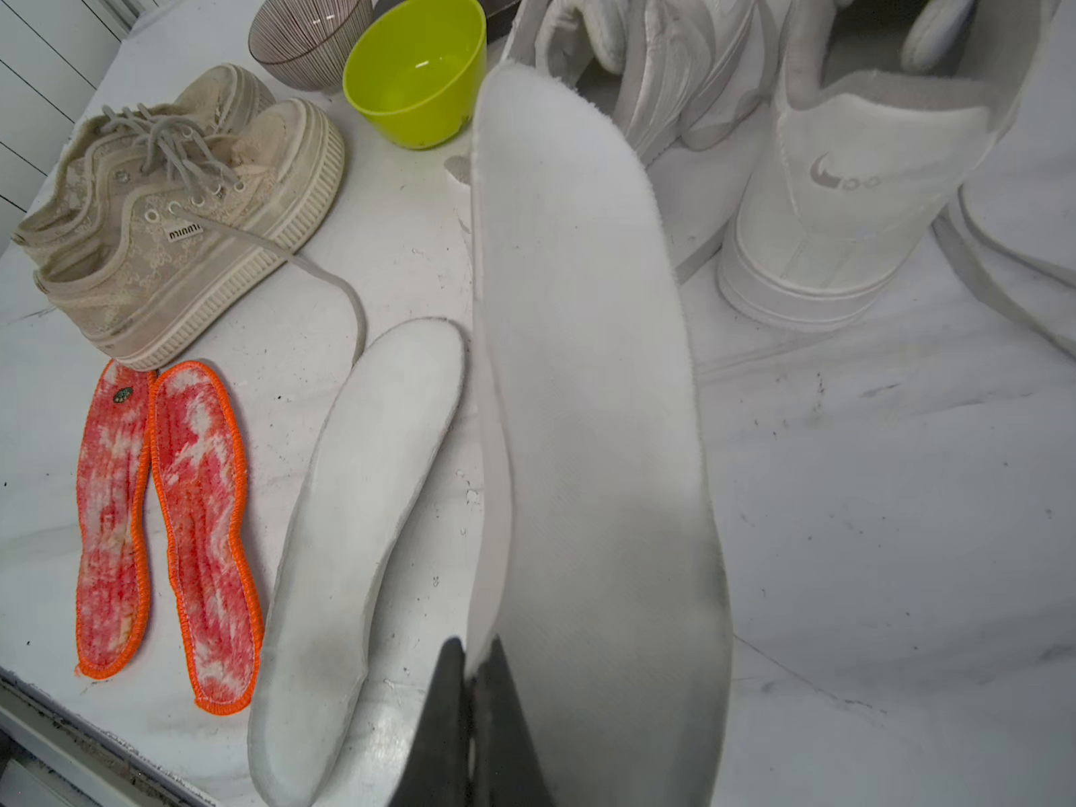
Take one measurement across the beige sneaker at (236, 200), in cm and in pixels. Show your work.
True size ≈ 24.3 cm
Edges: (54, 304), (342, 141)
Size in pixels = √((342 − 54)² + (304 − 141)²) = 331 px
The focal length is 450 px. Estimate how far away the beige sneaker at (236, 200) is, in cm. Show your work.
Distance from the camera = focal length × true size ÷ size in pixels = 450 × 24.3 ÷ 331 = 33.0 cm
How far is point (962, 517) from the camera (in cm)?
19.3
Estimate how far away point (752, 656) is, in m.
0.200
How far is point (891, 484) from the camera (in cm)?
20.5
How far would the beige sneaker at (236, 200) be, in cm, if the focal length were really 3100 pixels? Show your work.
Distance from the camera = focal length × true size ÷ size in pixels = 3100 × 24.3 ÷ 331 = 227.6 cm
